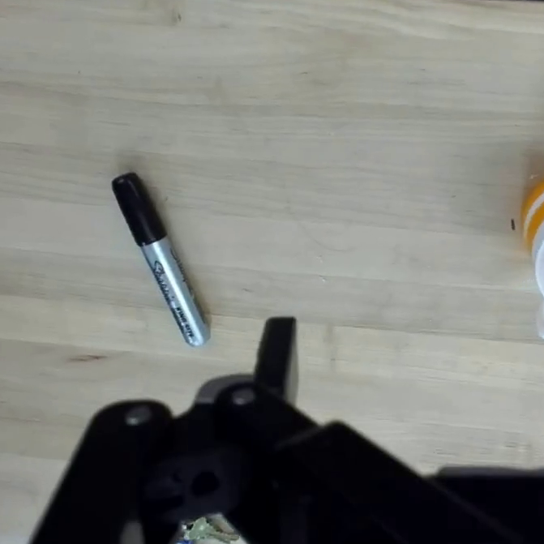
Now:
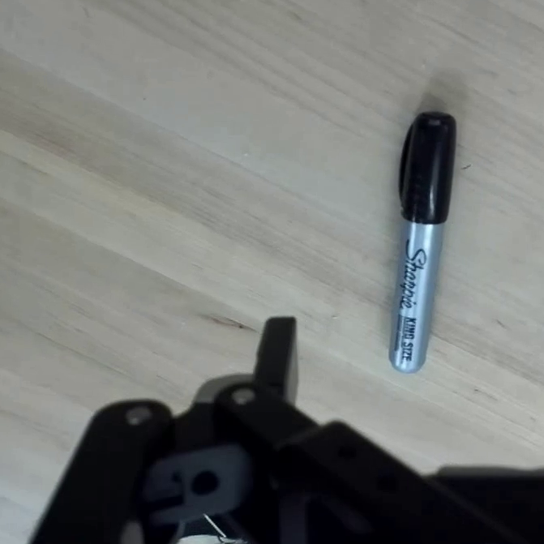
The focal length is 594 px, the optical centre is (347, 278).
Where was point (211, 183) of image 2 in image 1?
[30, 269]
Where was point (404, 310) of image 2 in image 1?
[171, 304]
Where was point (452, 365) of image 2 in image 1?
[233, 330]
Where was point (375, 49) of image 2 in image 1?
[77, 150]
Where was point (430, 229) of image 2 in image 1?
[156, 246]
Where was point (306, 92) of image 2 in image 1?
[53, 191]
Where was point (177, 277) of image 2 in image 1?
[41, 339]
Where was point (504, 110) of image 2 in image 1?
[166, 156]
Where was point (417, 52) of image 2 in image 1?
[100, 142]
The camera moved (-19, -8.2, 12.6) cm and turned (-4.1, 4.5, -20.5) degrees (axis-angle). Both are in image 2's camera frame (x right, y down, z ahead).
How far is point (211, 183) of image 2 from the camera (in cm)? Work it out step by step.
In image 1: (30, 269)
Lens distortion: small
With the camera's turn undone = (30, 269) rotated by (4.1, -4.5, 20.5) degrees = (-3, 100)
Parallax in x = -3 - 211 = -214 px
Pixels from centre = -3 - 347 = -350 px
Depth = (focal length * move right - pixels from centre * move ahead) / parallax = (594 * (-19) - (-350) * 12.6) / (-214) = (-11286 - (-4410)) / (-214) = -6876 / (-214) = 32.1 cm
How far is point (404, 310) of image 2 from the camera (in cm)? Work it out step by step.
In image 1: (171, 304)
Lens distortion: small
With the camera's turn undone = (171, 304) rotated by (4.1, -4.5, 20.5) degrees = (129, 189)
Parallax in x = 129 - 404 = -275 px
Pixels from centre = 129 - 347 = -218 px
Depth = (focal length * move right - pixels from centre * move ahead) / parallax = (594 * (-19) - (-218) * 12.6) / (-275) = (-11286 - (-2746.8)) / (-275) = -8539.2 / (-275) = 31.1 cm
